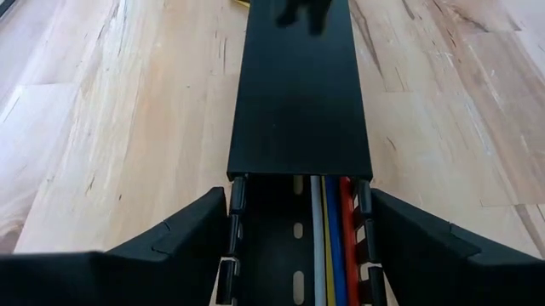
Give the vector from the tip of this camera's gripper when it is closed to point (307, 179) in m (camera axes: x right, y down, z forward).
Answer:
(0.002, -0.010, -0.010)

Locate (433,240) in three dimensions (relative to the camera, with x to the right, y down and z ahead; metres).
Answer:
(0.039, 0.021, 0.067)

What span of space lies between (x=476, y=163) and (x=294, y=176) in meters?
0.113

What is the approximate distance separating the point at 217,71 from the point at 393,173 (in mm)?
128

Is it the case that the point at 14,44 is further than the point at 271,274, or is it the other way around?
the point at 14,44

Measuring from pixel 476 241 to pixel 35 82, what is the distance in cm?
25.4

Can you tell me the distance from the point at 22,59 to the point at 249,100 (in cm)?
20.2

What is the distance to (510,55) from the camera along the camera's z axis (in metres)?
0.184

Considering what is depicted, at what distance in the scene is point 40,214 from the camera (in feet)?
0.466

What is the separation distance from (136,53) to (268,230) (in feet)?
0.568

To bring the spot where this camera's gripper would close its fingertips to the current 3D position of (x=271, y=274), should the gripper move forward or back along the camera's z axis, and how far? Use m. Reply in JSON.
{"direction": "back", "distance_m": 0.018}

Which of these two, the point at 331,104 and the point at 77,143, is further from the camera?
the point at 77,143

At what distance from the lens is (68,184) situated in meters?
0.150

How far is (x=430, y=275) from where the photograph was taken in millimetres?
69

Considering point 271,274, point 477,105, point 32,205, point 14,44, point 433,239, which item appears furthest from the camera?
point 14,44

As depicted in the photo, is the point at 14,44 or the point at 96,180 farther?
the point at 14,44

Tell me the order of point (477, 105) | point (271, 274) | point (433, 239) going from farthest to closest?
1. point (477, 105)
2. point (271, 274)
3. point (433, 239)

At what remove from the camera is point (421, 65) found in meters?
0.183

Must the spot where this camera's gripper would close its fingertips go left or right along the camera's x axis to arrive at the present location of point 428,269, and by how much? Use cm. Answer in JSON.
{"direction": "right", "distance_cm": 2.9}

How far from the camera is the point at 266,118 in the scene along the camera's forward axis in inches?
4.03

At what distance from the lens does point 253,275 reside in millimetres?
91

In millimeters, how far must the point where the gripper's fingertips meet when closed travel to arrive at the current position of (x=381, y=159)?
66

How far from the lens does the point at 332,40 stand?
0.398 ft

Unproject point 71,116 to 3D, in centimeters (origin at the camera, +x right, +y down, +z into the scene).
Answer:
(-12.8, -2.5, 17.2)

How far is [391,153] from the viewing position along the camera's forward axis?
5.99 inches

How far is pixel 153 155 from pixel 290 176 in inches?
3.70

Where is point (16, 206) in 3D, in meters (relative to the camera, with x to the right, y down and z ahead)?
(-0.136, 0.027, 0.144)
